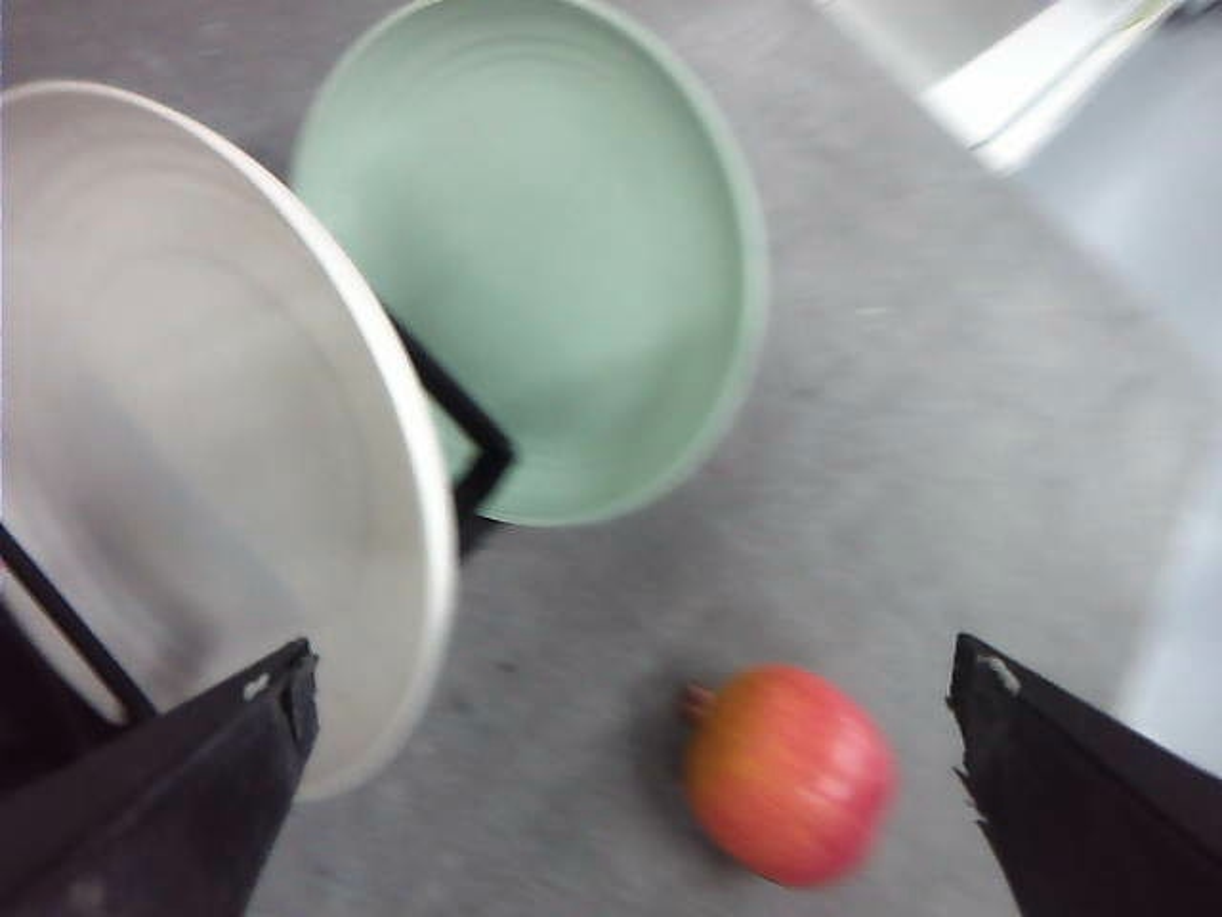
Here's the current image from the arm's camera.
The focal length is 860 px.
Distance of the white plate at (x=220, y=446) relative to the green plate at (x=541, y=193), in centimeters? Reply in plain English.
My estimate is 15.8 cm.

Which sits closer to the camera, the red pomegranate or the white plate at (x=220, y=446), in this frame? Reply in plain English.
I'd say the white plate.

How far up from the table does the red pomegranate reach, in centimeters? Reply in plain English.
It's 7.0 cm tall.

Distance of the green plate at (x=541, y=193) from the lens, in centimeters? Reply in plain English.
Depth: 34.9 cm.

